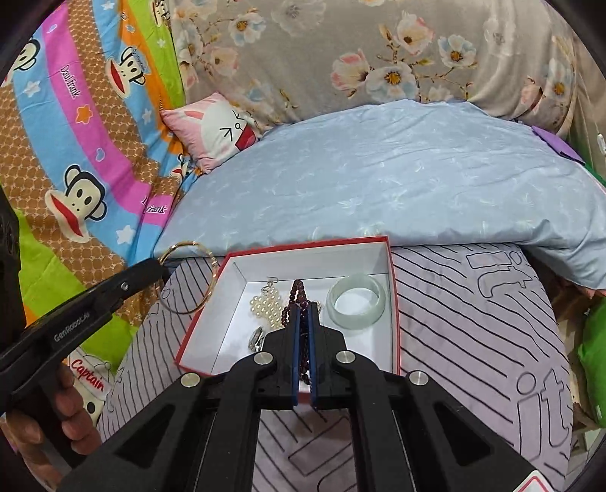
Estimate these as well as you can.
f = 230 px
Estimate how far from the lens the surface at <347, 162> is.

21.0 in

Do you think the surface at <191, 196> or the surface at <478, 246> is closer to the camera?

The surface at <478, 246>

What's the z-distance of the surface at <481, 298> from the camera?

8.8 in

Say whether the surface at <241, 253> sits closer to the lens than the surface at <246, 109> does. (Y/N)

Y

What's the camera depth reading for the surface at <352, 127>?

29.9 in

